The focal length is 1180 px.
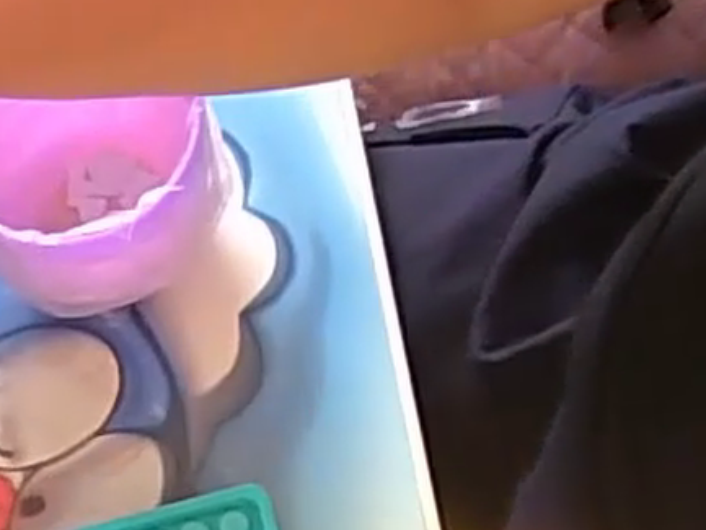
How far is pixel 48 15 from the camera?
1.217ft

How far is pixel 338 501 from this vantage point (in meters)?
0.496

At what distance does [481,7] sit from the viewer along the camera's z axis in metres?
0.413

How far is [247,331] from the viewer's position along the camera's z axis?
1.707 feet

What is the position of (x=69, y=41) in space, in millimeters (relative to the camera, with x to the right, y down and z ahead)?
(-92, -71, 380)

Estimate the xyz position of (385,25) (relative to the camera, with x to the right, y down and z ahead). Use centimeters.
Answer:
(1.0, -8.2, 41.4)

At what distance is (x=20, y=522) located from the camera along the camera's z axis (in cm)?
48.7

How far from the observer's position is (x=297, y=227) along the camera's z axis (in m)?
0.545

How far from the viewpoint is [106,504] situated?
48.8cm

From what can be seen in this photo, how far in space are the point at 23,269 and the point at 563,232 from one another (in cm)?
23.0

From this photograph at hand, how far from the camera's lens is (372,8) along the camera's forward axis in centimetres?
40.9

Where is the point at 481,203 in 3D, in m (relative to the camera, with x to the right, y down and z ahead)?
(0.058, -0.028, 0.548)

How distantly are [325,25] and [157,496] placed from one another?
20.9cm

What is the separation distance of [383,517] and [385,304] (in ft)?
0.316

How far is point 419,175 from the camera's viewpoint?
581 mm
